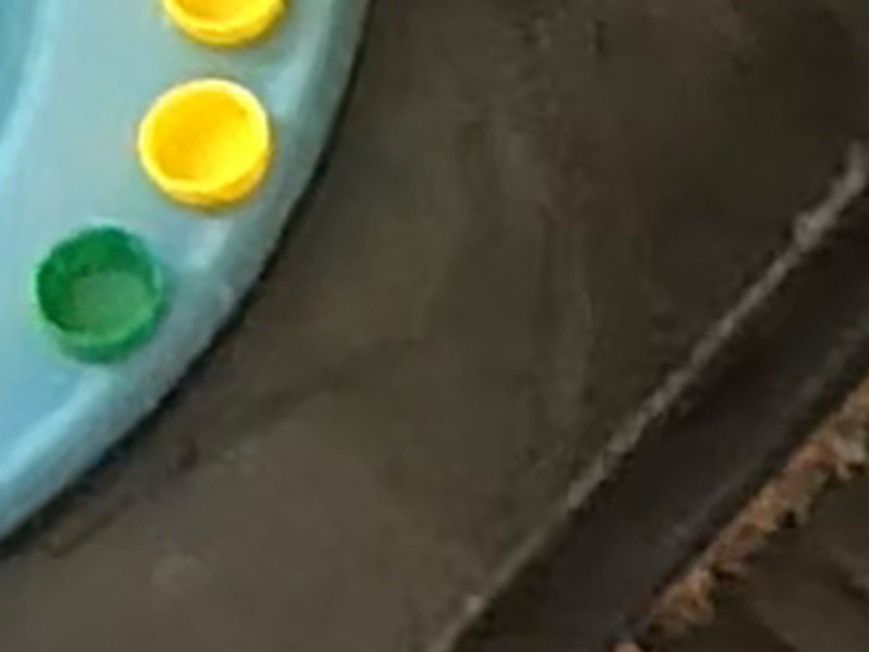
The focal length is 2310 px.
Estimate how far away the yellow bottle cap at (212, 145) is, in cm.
56.5
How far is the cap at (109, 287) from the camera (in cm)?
54.6
